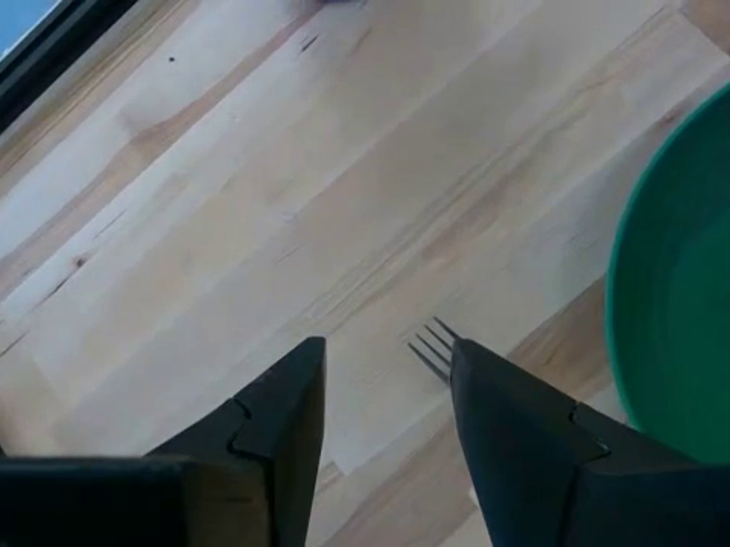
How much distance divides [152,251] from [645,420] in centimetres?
28.6

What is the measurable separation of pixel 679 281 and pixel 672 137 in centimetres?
7.2

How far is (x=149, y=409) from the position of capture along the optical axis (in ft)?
0.990

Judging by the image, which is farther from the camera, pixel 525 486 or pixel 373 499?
pixel 373 499

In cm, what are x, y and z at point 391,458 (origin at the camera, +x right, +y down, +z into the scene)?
(1.5, 10.4, 27.6)

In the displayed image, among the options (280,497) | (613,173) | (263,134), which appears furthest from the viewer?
(263,134)

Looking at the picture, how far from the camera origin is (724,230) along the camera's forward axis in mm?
249

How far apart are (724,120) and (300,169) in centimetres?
21.8

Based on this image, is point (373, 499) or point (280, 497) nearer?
point (280, 497)

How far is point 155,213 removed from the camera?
1.012 ft

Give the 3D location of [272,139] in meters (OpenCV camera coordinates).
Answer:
(-0.056, -0.082, 0.299)

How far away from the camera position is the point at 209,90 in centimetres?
30.8

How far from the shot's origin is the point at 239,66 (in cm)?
30.6

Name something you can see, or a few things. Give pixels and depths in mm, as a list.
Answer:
- fork (435, 348): 276 mm

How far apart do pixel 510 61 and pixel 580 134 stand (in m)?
0.057

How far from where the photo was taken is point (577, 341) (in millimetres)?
264

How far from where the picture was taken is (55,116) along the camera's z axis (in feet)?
1.065

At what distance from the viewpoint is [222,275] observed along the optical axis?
11.77 inches
